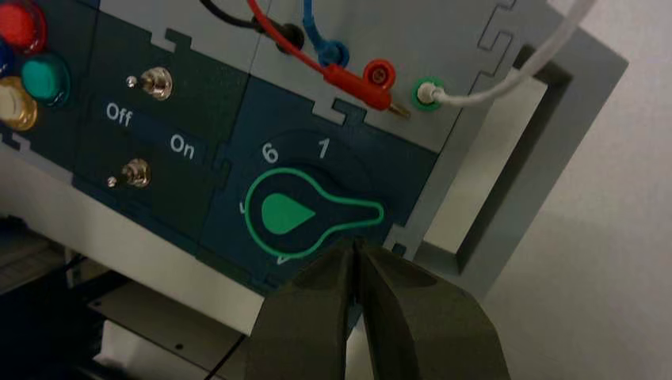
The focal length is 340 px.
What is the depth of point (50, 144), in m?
0.212
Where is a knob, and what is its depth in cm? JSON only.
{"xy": [17, 103], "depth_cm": 20.4}
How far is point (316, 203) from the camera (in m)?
0.146
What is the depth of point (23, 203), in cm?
35.5
